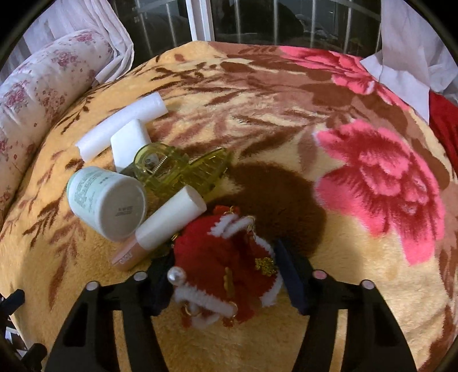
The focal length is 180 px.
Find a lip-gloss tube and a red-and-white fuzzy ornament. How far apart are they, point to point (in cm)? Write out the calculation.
Lip-gloss tube: pixel (163, 226), depth ≈ 9.3 cm
Red-and-white fuzzy ornament: pixel (226, 275), depth ≈ 7.4 cm
Offset in the image plane ≈ 4.0 cm
Depth offset = 9.3 - 7.4 = 1.9 cm
Distance = √(offset in the image plane² + depth offset²) = √(4.0² + 1.9²) = 4.4 cm
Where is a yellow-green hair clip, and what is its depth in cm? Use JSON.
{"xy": [177, 169], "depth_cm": 9.5}
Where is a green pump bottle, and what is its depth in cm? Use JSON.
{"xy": [107, 202], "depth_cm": 8.8}
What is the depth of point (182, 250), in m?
0.080
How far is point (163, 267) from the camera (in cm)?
7.9
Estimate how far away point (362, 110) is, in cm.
17.5
